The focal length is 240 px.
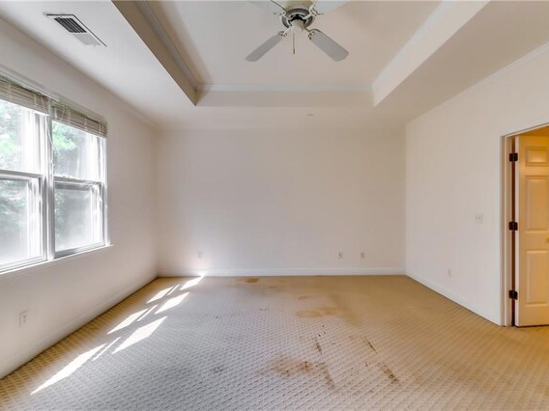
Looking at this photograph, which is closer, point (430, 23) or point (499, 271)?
point (430, 23)

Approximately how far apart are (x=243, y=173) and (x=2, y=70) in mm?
2919

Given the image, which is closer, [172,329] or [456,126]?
[172,329]

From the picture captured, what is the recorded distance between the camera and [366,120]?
383 centimetres

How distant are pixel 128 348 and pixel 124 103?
9.48ft

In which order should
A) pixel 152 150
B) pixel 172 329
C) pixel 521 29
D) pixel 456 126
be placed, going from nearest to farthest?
pixel 521 29
pixel 172 329
pixel 456 126
pixel 152 150

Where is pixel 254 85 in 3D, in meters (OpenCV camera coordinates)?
(-0.26, -1.59, 3.21)

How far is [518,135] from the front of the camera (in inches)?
97.1

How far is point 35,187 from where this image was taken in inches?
82.7

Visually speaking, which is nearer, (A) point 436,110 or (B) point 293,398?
(B) point 293,398

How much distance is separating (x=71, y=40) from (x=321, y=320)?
343 centimetres

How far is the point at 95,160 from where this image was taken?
2870mm

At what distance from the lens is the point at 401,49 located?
2494mm

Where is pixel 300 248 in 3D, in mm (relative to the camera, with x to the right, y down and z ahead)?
(452, 761, 4305)

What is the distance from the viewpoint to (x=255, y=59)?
82.1 inches

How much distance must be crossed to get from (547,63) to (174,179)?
184 inches

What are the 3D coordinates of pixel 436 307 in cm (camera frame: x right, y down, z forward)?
(199, 125, 298)

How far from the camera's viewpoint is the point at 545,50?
6.74 ft

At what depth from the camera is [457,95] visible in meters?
3.00

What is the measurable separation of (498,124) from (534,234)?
1196 mm

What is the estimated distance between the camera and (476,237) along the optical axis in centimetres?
283

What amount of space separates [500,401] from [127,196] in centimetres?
423

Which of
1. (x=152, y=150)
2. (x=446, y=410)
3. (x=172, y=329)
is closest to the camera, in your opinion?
(x=446, y=410)
